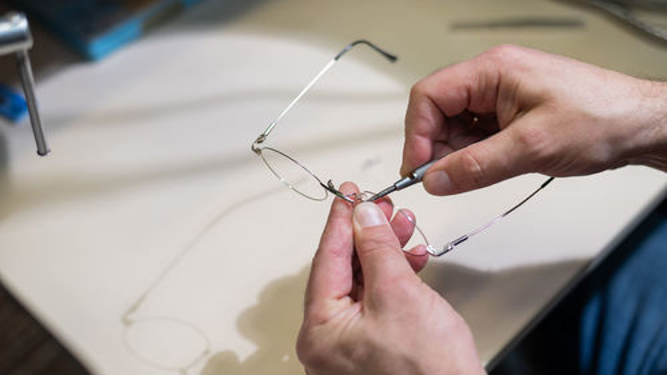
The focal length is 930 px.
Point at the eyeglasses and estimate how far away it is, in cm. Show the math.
Pixel: (320, 190)
Opposite edges: (264, 131), (486, 227)
Apparent size = √((486 - 264)² + (227 - 131)²) = 242 px
Real size ≈ 14.5 cm
Depth = focal length × real size / apparent size = 930 × 14.5 / 242 = 55.7 cm
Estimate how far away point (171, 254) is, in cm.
52.0
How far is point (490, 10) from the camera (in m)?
0.68
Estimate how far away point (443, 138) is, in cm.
54.9
